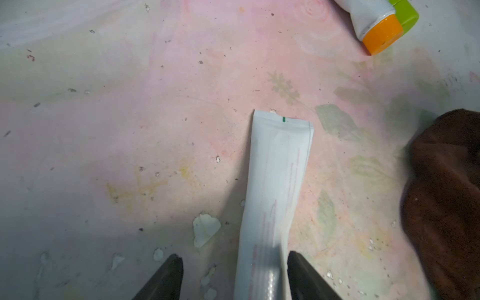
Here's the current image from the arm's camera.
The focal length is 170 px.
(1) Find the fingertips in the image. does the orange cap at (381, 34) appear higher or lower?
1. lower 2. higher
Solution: 2
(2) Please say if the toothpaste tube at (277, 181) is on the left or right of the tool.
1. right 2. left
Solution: 1
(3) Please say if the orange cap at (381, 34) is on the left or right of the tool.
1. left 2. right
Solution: 2
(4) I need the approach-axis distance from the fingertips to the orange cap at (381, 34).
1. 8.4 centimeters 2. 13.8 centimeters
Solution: 2
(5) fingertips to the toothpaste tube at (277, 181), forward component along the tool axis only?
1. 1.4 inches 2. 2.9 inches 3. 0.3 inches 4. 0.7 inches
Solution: 1
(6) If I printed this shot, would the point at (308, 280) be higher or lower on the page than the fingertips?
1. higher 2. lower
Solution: 2
